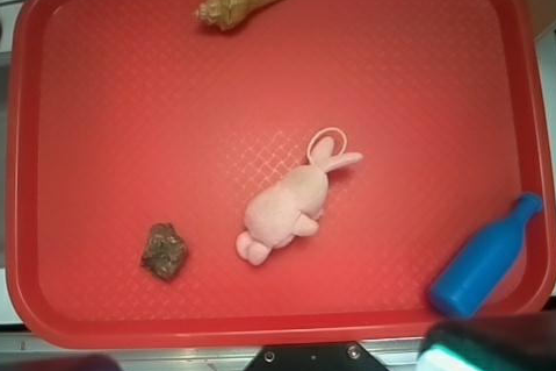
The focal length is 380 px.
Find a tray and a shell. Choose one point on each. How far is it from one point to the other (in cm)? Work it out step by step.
Tray: at (70, 133), depth ≈ 28.8 cm
Shell: at (238, 2), depth ≈ 27.7 cm
Offset in the image plane ≈ 16.1 cm
Depth offset = 28.8 - 27.7 = 1.1 cm
Straight-line distance = sqrt(offset in the image plane^2 + depth offset^2) = sqrt(16.1^2 + 1.1^2) = 16.1 cm
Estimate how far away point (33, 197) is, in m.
0.280
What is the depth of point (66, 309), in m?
0.278
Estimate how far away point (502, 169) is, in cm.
29.2
